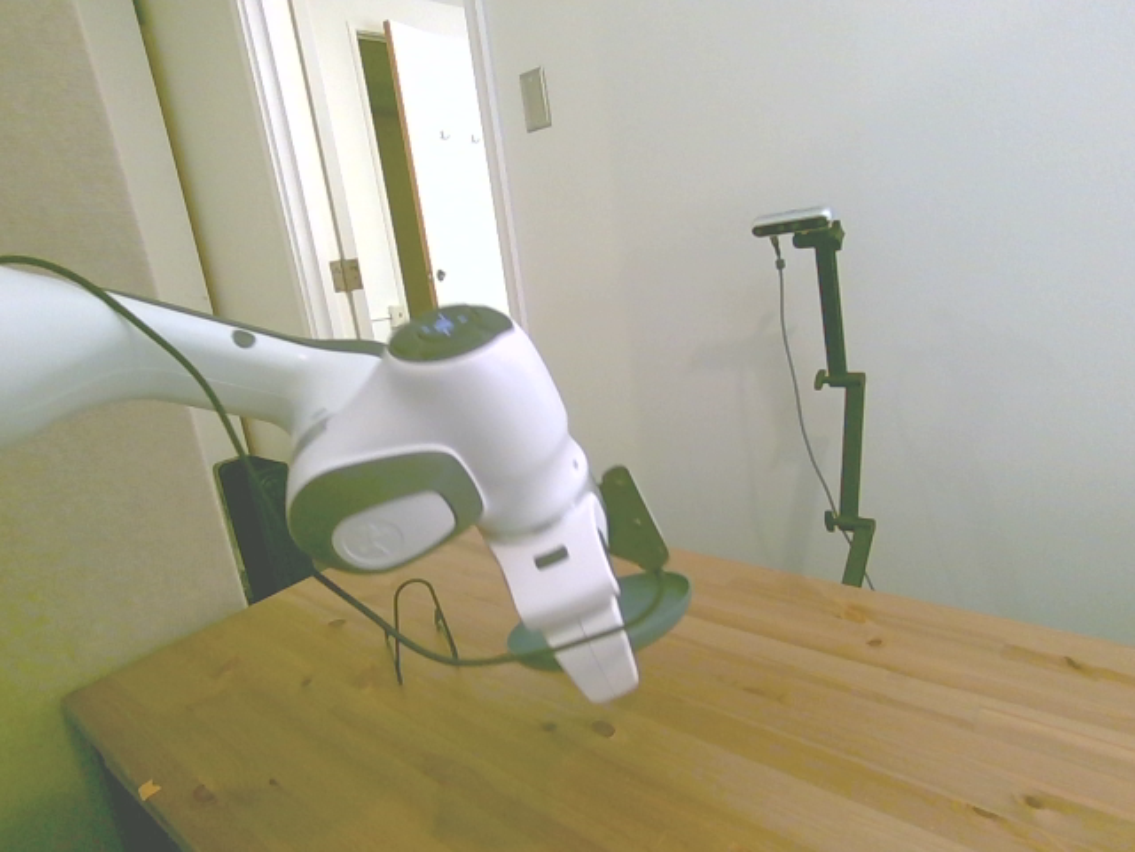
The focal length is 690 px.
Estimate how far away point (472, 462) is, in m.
0.401
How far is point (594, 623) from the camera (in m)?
0.429
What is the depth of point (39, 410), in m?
0.347
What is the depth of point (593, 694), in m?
0.450
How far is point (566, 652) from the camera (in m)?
0.431
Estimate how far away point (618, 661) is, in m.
0.439
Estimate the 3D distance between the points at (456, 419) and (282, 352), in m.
0.156
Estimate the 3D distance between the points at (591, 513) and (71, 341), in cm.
30.0
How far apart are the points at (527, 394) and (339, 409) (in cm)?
12.1
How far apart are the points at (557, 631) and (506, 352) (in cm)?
17.7
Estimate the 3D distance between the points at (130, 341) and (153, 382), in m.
0.036
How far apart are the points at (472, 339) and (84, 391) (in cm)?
21.4
